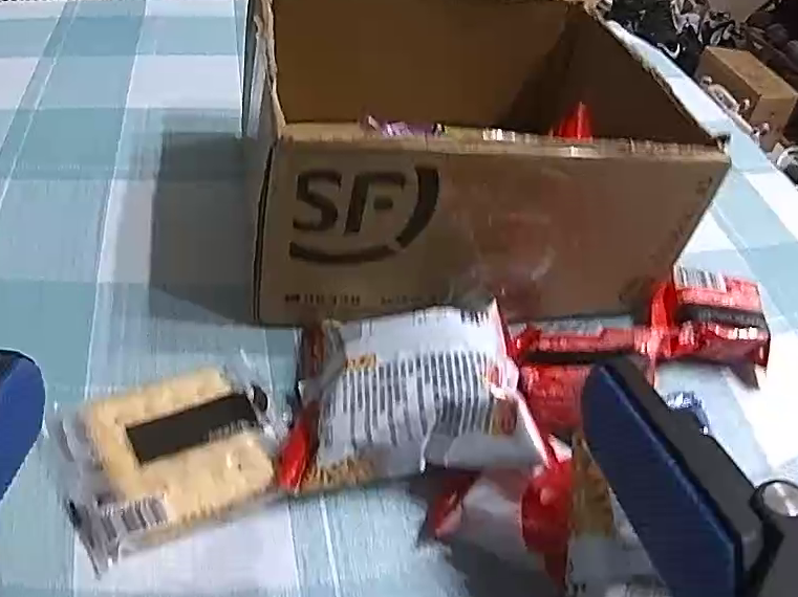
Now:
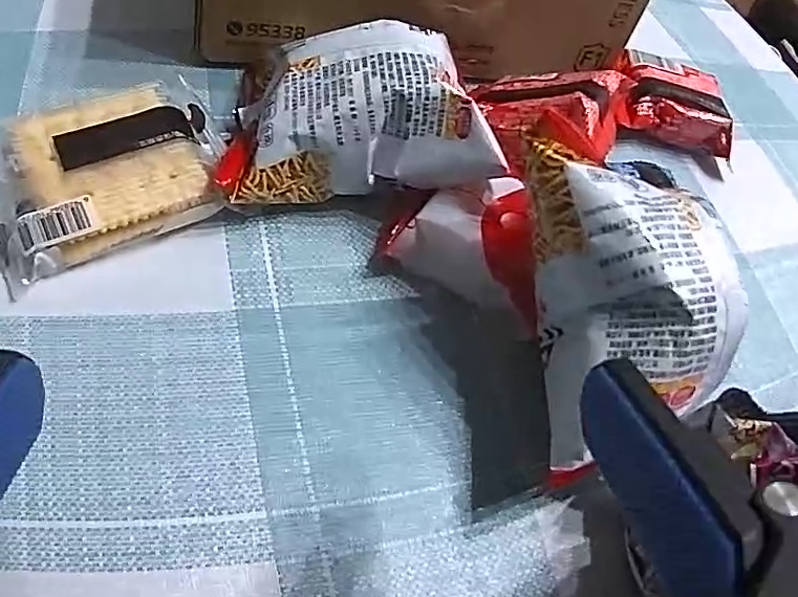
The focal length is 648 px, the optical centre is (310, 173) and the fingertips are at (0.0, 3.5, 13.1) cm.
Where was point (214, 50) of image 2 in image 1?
[272, 314]
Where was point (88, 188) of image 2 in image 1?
[163, 481]
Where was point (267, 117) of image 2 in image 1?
[327, 415]
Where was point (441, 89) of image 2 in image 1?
[490, 393]
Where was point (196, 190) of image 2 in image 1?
[262, 482]
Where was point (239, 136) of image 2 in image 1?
[300, 419]
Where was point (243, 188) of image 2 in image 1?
[306, 481]
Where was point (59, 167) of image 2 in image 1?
[134, 458]
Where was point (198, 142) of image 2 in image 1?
[262, 427]
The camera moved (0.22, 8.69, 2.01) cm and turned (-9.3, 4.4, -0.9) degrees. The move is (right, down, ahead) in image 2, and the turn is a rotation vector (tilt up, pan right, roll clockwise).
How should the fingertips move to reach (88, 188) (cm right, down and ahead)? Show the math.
Same point in image 1: (163, 481)
Lens distortion: too large to triangulate
Depth ≈ 25.3 cm
Right of the camera ≈ -9.0 cm
Down from the camera ≈ 0.6 cm
Offset = (right, down, depth) - fingertips = (-9.0, 0.6, 25.3) - (0.0, 3.5, 13.1) = (-9.0, -2.9, 12.2) cm
Between the fingers? no
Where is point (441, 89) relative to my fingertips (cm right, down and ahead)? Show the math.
Same point in image 1: (490, 393)
Lens distortion: too large to triangulate
Depth ≈ 25.9 cm
Right of the camera ≈ 5.4 cm
Down from the camera ≈ -3.4 cm
Offset = (right, down, depth) - fingertips = (5.4, -3.4, 25.9) - (0.0, 3.5, 13.1) = (5.4, -6.9, 12.8) cm
Between the fingers? no
